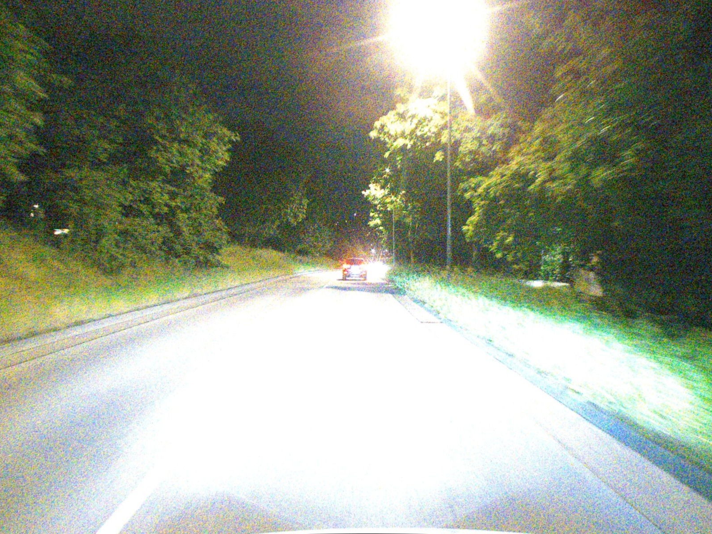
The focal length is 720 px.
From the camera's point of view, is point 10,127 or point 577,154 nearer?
point 577,154

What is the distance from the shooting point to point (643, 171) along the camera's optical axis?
27.9ft

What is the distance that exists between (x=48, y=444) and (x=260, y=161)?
4921 cm

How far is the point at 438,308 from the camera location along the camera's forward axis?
19590 mm

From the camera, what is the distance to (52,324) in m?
13.0

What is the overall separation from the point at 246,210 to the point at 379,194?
393 inches

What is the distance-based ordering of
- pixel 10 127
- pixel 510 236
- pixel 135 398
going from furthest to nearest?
pixel 510 236, pixel 10 127, pixel 135 398

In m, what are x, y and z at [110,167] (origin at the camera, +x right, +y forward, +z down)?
(-8.08, 23.72, -3.14)

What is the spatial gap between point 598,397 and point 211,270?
23.1 meters

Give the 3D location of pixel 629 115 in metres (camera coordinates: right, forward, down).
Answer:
(3.34, 8.72, -1.76)

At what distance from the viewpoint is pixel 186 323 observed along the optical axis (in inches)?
646

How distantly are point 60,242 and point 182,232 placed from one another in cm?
739

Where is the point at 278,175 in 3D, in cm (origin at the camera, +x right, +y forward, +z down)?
(-579, 5403, -659)

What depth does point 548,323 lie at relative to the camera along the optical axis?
856cm

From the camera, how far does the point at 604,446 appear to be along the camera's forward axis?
6050 mm

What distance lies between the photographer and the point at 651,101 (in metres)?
8.26

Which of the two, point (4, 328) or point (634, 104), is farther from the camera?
point (4, 328)

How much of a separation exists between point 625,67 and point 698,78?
924 millimetres

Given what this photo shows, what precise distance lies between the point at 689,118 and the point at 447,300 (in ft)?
36.2

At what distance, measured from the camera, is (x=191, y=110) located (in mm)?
23573

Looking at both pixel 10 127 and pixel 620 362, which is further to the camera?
pixel 10 127

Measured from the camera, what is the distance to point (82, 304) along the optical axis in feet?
48.4

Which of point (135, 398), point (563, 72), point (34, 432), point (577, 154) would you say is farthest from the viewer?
point (577, 154)
